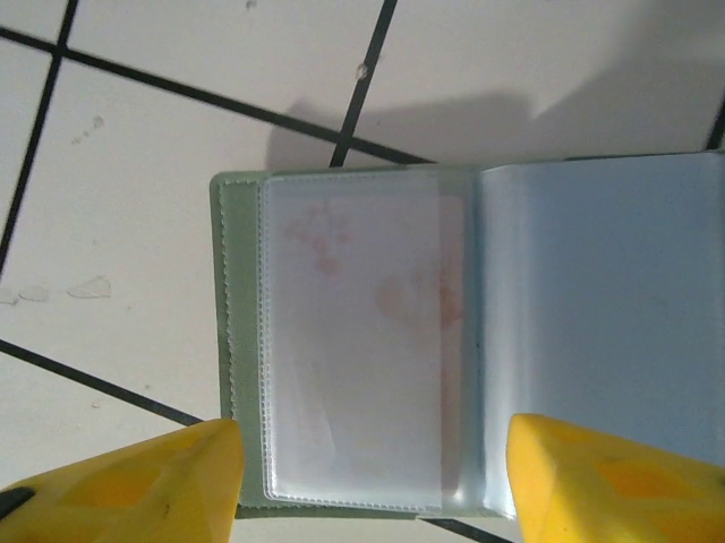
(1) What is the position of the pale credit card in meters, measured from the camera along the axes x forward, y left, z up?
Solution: 0.127, 0.000, -0.018
